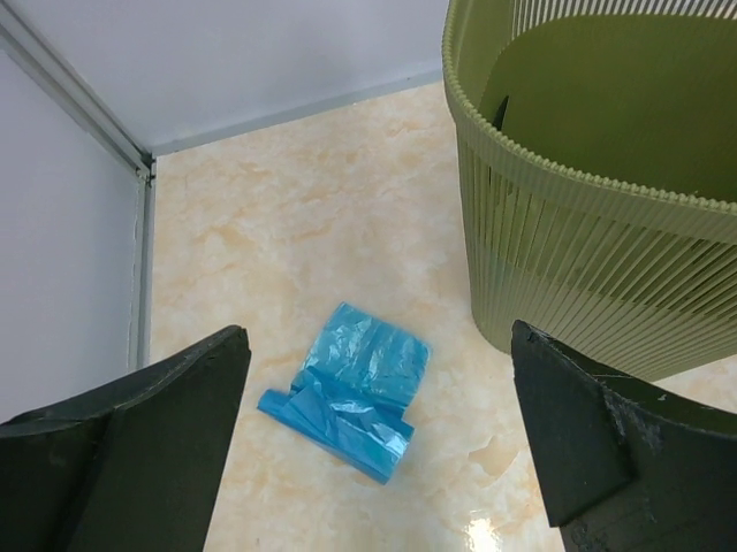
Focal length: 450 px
**What depth does the camera see the surface at (x=510, y=452) at?**
39 cm

**I want to know how far the surface at (x=693, y=41) is from the camera.**
32 cm

**How far are the surface at (x=510, y=452) and the surface at (x=716, y=286) from each other?**
25 cm

**Judge whether the surface at (x=716, y=286) lies more than 35 cm away from the camera. True or false?**
false

**quick q: the surface at (x=340, y=468) farther from cam than the surface at (x=346, y=215)? True or false?**
false

